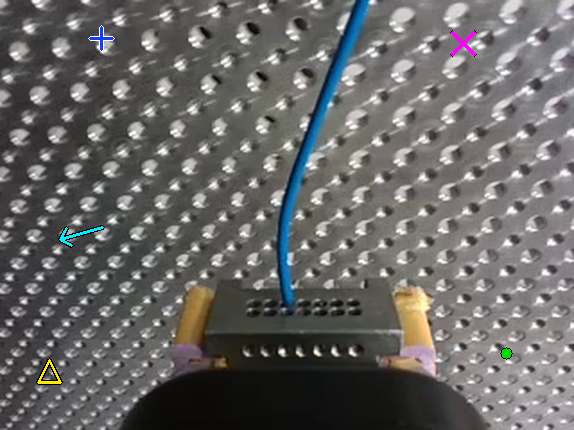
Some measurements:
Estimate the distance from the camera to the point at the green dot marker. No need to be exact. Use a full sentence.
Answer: Relative to the camera, the point at the green dot marker sits at a depth of 29 cm.
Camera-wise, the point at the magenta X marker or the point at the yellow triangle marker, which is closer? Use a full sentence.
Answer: Weighing the point at the magenta X marker against the point at the yellow triangle marker for camera distance, the nearer is the point at the magenta X marker.
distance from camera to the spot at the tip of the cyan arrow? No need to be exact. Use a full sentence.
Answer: The distance between the lens and the spot at the tip of the cyan arrow is 29 cm.
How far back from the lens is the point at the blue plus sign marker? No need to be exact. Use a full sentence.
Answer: In this image, the depth of the point at the blue plus sign marker is roughly 22 cm.
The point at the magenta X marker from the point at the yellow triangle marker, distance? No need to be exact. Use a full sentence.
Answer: The real-world distance between the point at the magenta X marker and the point at the yellow triangle marker is approximately 32 cm.
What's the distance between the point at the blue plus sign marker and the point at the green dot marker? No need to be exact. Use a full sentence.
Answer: The actual distance between the point at the blue plus sign marker and the point at the green dot marker is close to 25 cm.
